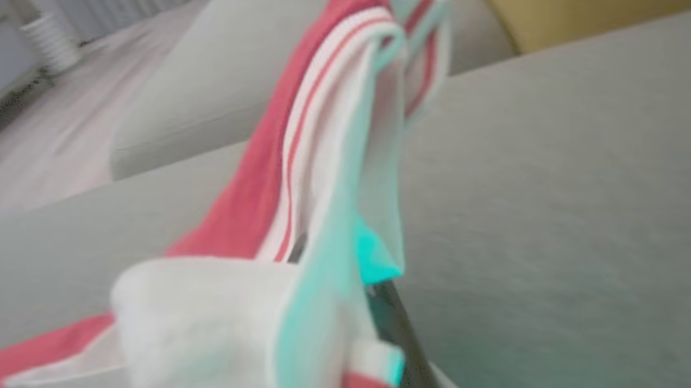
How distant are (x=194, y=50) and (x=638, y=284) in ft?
2.273

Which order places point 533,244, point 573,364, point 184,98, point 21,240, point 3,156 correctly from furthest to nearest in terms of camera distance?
point 3,156 → point 184,98 → point 21,240 → point 533,244 → point 573,364

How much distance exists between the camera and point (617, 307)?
0.147 m

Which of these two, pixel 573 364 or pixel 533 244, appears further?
pixel 533 244

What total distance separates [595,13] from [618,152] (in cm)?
27.3

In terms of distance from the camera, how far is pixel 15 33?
2572 mm

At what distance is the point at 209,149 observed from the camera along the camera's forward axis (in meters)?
0.537

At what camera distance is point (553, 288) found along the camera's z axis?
0.522 feet

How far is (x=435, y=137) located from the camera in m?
0.259

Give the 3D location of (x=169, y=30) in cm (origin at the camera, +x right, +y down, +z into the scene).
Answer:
(-117.5, -109.2, 282.9)

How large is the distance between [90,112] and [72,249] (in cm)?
204.8

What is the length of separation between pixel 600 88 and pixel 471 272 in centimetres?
15.1

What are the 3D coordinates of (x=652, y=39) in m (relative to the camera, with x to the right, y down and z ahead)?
(0.200, -0.101, 0.283)

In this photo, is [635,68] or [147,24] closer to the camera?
[635,68]

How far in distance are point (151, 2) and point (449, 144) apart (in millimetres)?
3916

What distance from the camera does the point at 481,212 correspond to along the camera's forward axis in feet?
0.649

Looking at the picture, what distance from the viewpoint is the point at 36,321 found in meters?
0.245

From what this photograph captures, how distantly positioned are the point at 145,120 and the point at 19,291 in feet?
1.120

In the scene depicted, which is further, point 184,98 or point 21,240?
point 184,98

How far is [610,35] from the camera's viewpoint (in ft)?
1.052

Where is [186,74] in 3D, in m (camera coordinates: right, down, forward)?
(-0.228, -0.171, 0.608)

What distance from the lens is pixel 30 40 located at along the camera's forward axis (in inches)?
109.82

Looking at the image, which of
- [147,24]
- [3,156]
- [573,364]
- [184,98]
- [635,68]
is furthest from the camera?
[147,24]
